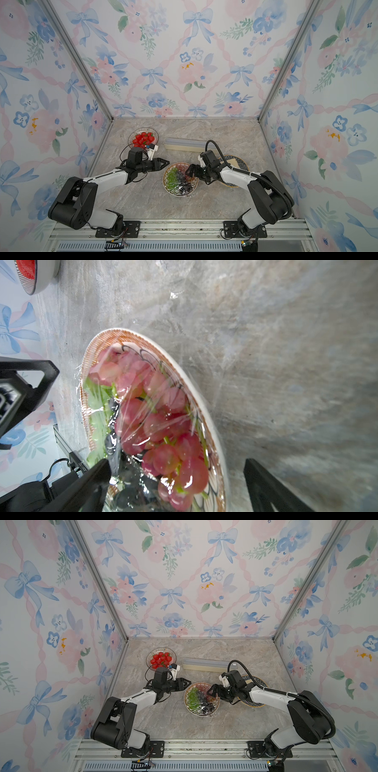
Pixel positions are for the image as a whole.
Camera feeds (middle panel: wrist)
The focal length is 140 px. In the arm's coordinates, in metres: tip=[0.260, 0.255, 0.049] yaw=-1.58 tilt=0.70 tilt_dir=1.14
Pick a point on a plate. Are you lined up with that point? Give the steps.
Plate: at (109, 335)
Spot straight below the gripper: (208, 439)
Error right in the image ≈ -0.081 m
Error up in the image ≈ 0.085 m
Image right, in the arm's axes = (cos(yaw), sin(yaw)) = (cos(-1.58), sin(-1.58)) = (-0.009, -1.000)
Image up, in the arm's axes = (-sin(yaw), cos(yaw)) = (1.000, -0.009)
Move = error right × image right + error up × image up = -0.081 × (-0.009, -1.000) + 0.085 × (1.000, -0.009) = (0.086, 0.080) m
Goal = tip + move = (0.260, 0.255) + (0.086, 0.080) = (0.346, 0.335) m
Distance to move = √(0.086² + 0.080²) = 0.117 m
Lined up (within 0.02 m)? 0.117 ≥ 0.02, so no
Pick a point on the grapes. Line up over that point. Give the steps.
Grapes: at (137, 410)
Spot straight below the gripper: (208, 439)
Error right in the image ≈ -0.035 m
Error up in the image ≈ 0.031 m
Image right, in the arm's axes = (cos(yaw), sin(yaw)) = (cos(-1.58), sin(-1.58)) = (-0.009, -1.000)
Image up, in the arm's axes = (-sin(yaw), cos(yaw)) = (1.000, -0.009)
Move = error right × image right + error up × image up = -0.035 × (-0.009, -1.000) + 0.031 × (1.000, -0.009) = (0.031, 0.035) m
Goal = tip + move = (0.260, 0.255) + (0.031, 0.035) = (0.291, 0.290) m
Distance to move = √(0.031² + 0.035²) = 0.047 m
Lined up before moving (within 0.02 m)? 0.047 ≥ 0.02, so no
